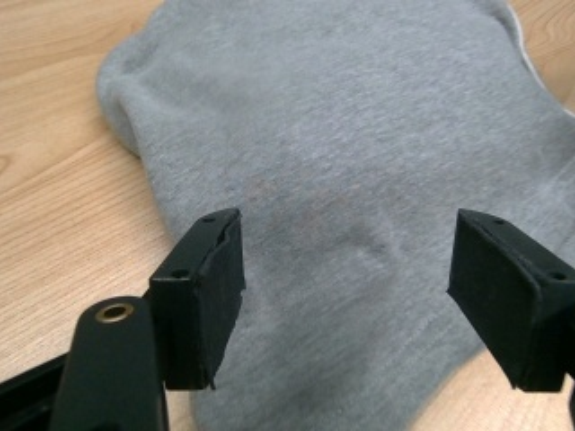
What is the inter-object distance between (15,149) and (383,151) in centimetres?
15.9

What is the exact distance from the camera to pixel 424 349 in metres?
0.133

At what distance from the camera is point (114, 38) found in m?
0.224

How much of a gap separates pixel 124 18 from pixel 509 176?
0.747 ft

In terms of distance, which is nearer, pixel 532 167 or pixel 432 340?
pixel 432 340

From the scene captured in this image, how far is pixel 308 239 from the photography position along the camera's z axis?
13.2 cm

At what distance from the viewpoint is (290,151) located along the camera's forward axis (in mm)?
136

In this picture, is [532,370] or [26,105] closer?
[532,370]

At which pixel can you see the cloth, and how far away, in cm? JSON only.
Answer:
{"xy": [360, 135], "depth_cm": 14.1}

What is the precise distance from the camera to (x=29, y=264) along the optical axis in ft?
0.490

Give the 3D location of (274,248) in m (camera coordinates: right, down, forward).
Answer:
(-0.004, 0.011, 0.132)

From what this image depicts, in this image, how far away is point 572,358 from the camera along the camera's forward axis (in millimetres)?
65

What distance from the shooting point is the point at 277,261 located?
0.433 feet

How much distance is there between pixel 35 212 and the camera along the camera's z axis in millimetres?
161

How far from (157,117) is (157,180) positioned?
0.089 feet

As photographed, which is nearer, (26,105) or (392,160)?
(392,160)

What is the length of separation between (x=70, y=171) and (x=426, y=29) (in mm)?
171

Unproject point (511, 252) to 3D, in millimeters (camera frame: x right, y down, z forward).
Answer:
(44, 7, 74)
